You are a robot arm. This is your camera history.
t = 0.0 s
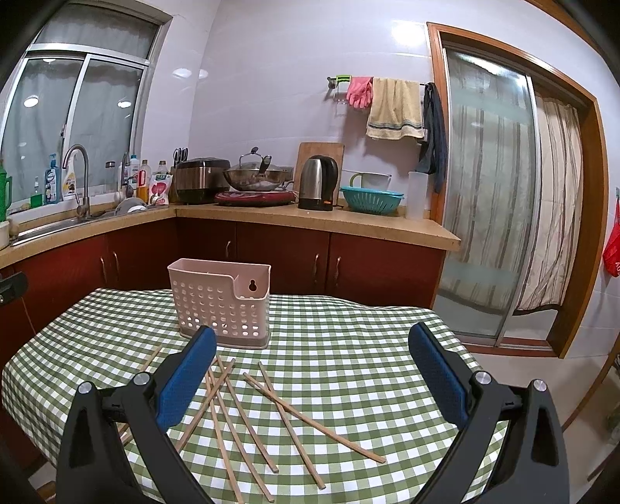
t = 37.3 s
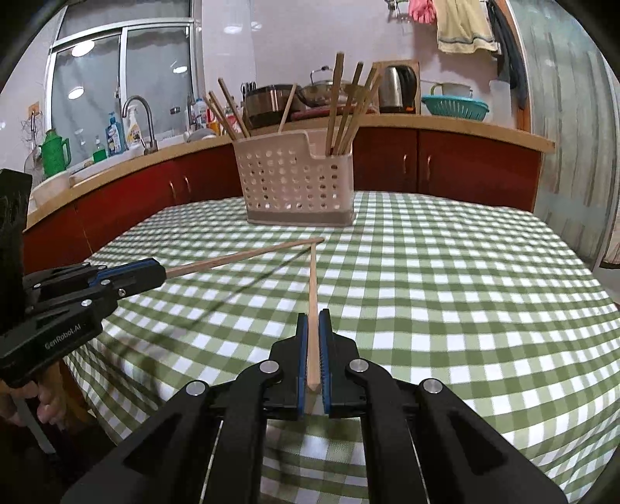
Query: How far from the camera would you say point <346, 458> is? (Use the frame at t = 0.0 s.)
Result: 21.0 cm.
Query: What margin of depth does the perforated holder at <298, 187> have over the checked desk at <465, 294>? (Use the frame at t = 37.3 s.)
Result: 14.9 cm.
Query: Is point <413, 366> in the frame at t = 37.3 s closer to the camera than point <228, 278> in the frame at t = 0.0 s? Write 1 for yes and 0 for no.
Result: 1
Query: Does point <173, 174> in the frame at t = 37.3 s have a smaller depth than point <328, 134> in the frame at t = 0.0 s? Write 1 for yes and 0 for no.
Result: 1
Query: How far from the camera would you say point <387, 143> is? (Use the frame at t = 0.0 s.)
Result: 110.5 cm.
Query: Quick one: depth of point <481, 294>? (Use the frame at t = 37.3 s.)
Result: 18.9 cm.
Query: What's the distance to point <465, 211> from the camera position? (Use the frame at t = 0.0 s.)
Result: 127.4 cm.
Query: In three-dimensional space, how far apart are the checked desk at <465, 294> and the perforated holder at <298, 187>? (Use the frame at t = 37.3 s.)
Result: 26.5 cm.
